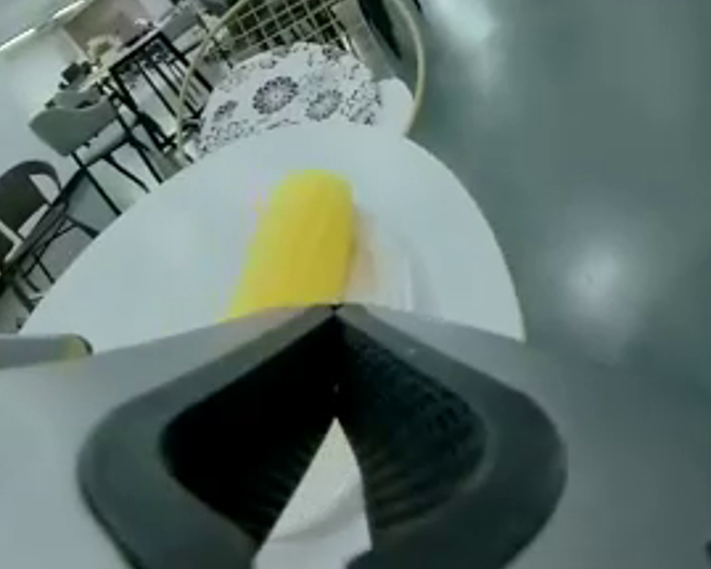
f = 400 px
### whats closer to the camera the point at (x=109, y=178) or the point at (x=202, y=252)
Reply in plain English.
The point at (x=202, y=252) is closer to the camera.

### what is distance of the point at (x=107, y=11) to the camera
(Unit: cm) Reply in plain English.
Roughly 377.7 cm.

### What is the distance between the camera and the point at (x=701, y=170)? (Unit: cm) Reply in plain English.
The point at (x=701, y=170) sits about 74.6 cm away.

### How far away from the viewer does the point at (x=680, y=281) sit? (Unit: cm) Reply in plain English.
Around 69.1 cm.

### In three-dimensional space, how far apart are the point at (x=701, y=170) and the point at (x=529, y=260)? (Unit: cm) Reply in plain English.
Somewhere around 45.9 cm.

